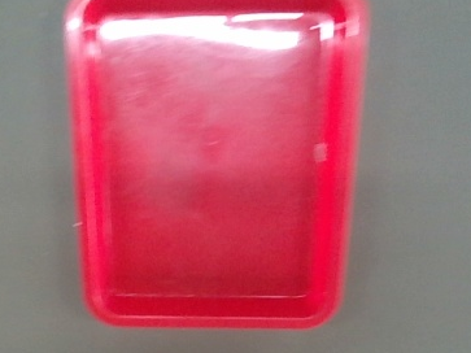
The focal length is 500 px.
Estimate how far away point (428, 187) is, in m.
0.503
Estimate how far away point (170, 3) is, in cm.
45.4
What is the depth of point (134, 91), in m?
0.487
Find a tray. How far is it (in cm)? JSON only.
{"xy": [217, 87], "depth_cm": 48.2}
